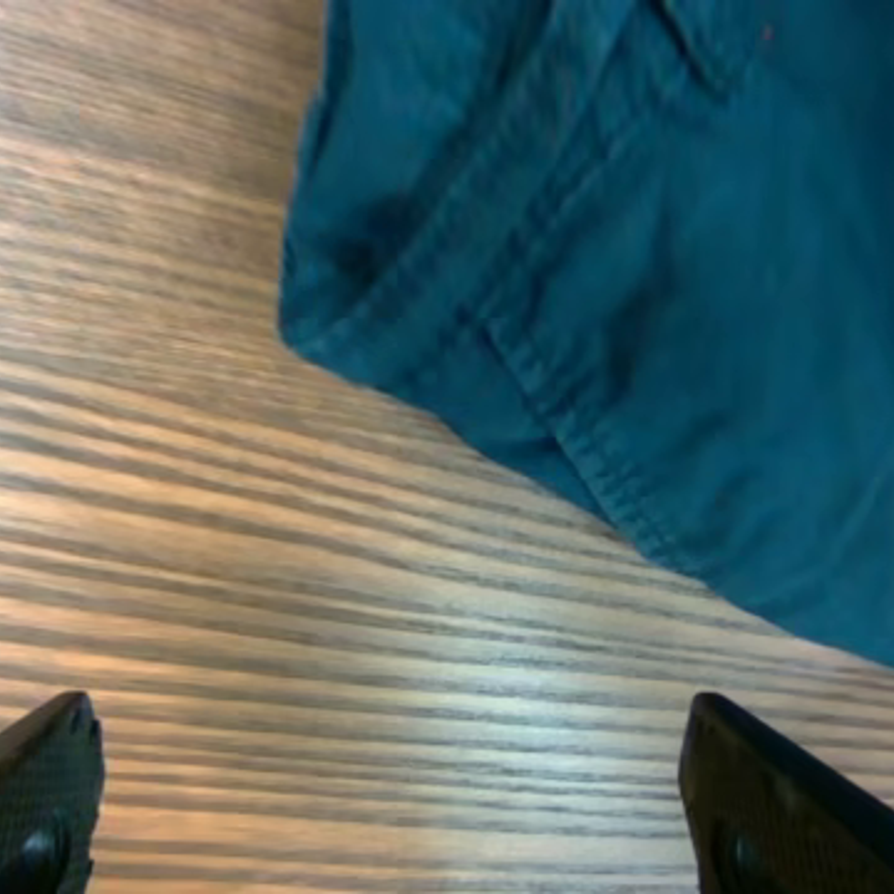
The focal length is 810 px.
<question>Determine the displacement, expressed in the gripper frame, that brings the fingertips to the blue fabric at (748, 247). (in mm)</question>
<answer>Should be 64 millimetres to the right, 41 millimetres up and 75 millimetres forward.</answer>
